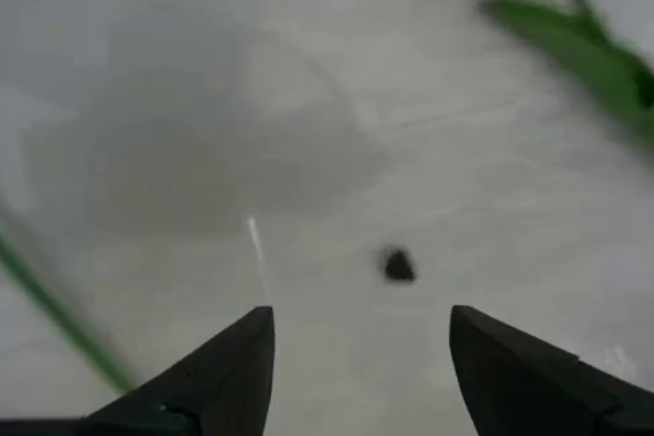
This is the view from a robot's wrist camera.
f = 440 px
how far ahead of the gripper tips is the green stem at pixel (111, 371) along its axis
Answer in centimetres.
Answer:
2.8 centimetres
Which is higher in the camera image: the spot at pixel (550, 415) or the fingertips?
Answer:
the fingertips
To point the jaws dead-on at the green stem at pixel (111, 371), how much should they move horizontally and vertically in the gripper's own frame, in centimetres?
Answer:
8.3 centimetres to the left, 3.5 centimetres down
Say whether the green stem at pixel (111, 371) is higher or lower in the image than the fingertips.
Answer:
lower
